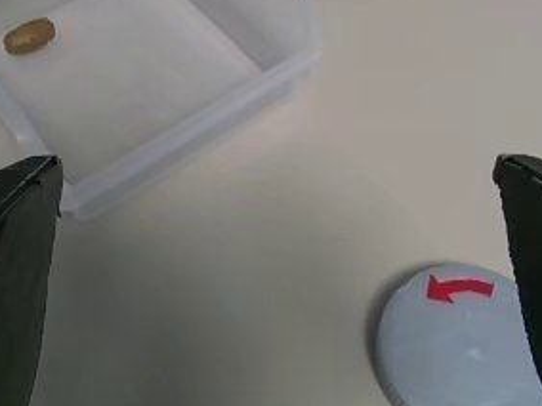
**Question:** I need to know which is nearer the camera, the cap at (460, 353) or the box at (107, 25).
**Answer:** The cap

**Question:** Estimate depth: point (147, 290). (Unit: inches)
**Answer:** Approximately 8.9 inches

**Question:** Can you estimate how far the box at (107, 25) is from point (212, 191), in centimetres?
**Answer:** Approximately 8.6 centimetres

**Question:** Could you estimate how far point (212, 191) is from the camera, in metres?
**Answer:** Approximately 0.247 metres

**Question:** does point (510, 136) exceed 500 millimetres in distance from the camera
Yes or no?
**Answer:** No

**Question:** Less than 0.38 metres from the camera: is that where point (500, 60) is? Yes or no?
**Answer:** Yes

